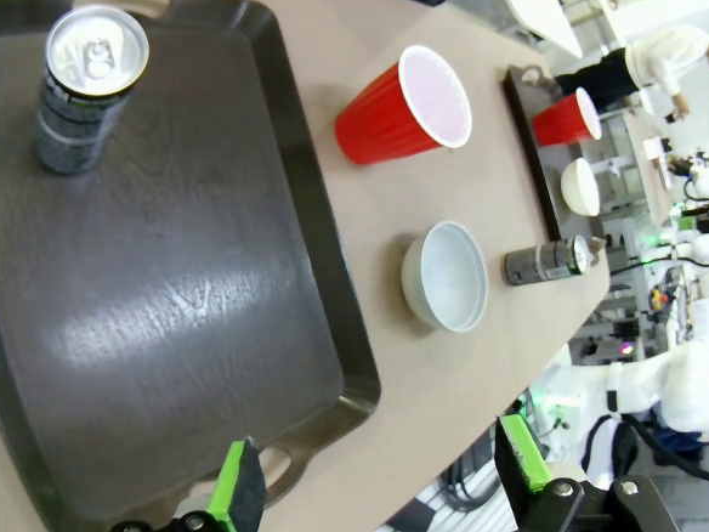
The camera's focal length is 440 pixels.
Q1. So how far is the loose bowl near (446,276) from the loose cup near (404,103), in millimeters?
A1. approximately 210 mm

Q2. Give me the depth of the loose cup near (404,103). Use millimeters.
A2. approximately 346 mm

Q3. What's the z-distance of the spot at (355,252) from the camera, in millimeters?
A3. approximately 432 mm

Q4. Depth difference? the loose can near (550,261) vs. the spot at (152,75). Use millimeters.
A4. approximately 240 mm

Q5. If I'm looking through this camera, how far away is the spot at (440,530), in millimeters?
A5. approximately 770 mm

